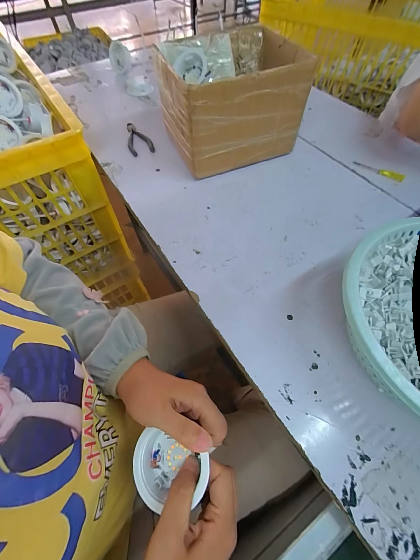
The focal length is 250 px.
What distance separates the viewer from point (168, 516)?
0.190m

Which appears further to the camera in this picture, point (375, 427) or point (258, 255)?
point (258, 255)

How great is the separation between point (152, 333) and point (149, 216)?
0.723 feet

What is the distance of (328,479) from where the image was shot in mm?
246

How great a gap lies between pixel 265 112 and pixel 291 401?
0.446 metres

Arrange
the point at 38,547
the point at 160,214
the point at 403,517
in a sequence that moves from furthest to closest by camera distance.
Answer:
the point at 160,214, the point at 403,517, the point at 38,547

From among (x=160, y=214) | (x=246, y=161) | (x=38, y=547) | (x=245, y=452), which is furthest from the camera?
(x=246, y=161)

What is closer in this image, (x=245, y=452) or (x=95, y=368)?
(x=95, y=368)

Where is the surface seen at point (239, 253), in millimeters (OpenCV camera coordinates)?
(46, -42, 392)

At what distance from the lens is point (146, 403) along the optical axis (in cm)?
22.3

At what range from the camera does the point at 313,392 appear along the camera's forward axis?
287mm

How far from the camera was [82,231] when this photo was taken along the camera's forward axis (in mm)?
671

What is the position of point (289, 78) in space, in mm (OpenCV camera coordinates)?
(125, -317, 390)

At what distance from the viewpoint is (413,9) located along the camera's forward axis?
3.670 feet

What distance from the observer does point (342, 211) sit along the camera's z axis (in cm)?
43.6

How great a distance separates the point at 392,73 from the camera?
887 millimetres

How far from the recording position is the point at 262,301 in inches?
13.76

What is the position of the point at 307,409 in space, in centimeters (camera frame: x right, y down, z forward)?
(10.9, 14.5, 27.8)

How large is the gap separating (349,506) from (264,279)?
0.258 m

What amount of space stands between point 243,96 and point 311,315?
1.138ft

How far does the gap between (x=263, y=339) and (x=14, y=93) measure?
0.747 meters

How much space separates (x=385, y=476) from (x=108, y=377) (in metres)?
0.294

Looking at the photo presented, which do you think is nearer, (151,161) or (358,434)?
(358,434)
